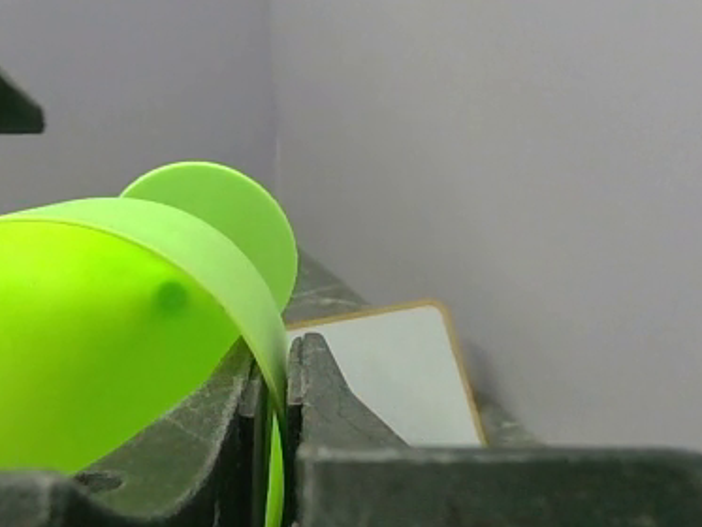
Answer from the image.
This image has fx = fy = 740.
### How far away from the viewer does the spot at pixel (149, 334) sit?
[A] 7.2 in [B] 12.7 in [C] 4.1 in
A

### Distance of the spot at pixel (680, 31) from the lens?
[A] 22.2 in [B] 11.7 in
A

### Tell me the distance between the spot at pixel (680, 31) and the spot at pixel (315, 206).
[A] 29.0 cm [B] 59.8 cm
B

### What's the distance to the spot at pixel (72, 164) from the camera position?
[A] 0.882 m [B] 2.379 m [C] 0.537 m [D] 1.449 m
A

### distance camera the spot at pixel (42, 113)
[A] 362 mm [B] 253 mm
A

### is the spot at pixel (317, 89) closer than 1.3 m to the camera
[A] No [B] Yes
B

